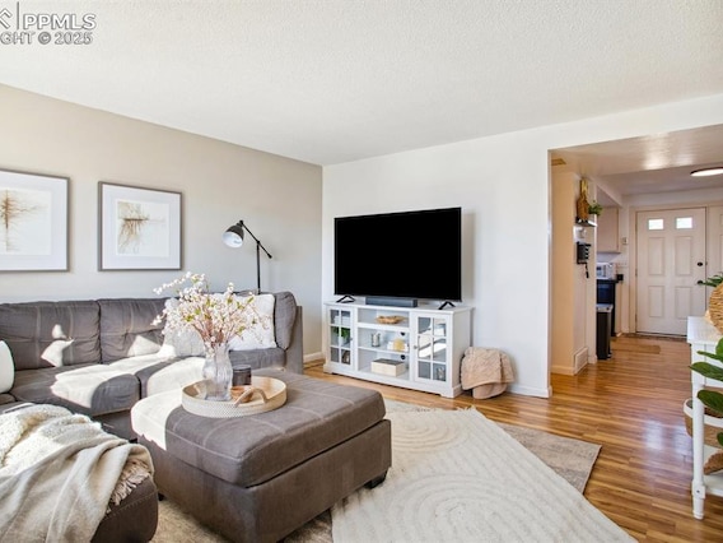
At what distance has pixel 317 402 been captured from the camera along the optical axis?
2114 mm

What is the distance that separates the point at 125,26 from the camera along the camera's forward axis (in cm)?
216

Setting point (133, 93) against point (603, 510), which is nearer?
point (603, 510)

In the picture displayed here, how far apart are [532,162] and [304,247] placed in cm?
251

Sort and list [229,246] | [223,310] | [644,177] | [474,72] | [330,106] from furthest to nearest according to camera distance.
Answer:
[644,177] > [229,246] > [330,106] > [474,72] > [223,310]

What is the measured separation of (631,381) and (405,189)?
295 centimetres

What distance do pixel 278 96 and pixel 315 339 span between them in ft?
9.50

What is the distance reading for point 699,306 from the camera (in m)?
7.01

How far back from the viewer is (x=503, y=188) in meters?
4.12

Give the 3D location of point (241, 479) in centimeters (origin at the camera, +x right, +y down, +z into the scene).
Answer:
(-44, 76, 161)

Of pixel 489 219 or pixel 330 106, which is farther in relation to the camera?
pixel 489 219

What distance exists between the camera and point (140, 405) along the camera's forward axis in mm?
2162

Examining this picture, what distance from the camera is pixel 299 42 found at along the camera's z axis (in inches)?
92.9

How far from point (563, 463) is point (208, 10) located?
302 centimetres

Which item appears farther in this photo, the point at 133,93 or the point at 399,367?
the point at 399,367

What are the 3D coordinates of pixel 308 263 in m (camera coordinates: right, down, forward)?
(-0.61, -0.09, 5.12)

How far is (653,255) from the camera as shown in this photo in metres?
7.40

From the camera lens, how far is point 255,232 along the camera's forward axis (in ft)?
14.8

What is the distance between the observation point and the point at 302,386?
7.79 feet

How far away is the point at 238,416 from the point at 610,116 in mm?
3515

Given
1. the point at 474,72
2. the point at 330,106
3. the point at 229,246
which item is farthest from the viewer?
the point at 229,246

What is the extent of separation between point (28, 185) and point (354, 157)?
3019 millimetres

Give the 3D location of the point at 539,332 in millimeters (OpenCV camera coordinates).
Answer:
(1535, 525, 3936)
